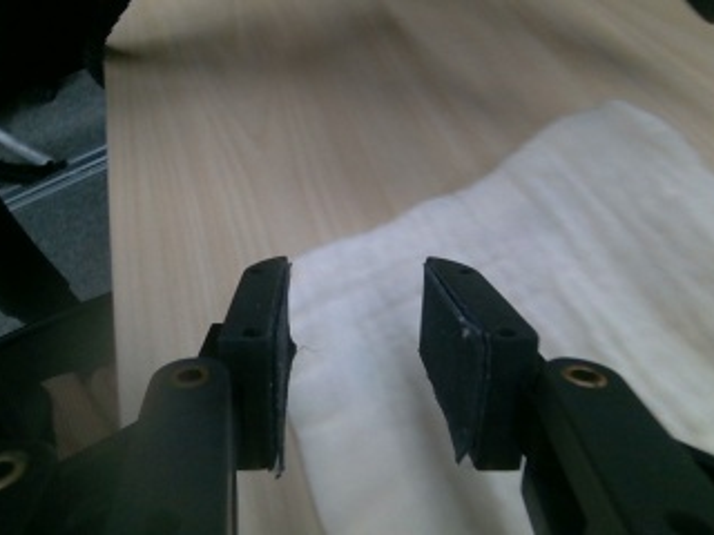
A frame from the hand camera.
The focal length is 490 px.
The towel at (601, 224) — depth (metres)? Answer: 0.156 metres
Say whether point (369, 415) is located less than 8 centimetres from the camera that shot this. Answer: nope
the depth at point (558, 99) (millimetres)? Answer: 185 millimetres
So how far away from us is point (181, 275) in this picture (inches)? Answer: 6.9 inches
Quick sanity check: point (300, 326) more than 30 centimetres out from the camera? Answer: nope
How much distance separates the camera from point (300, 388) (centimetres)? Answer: 14.6 centimetres
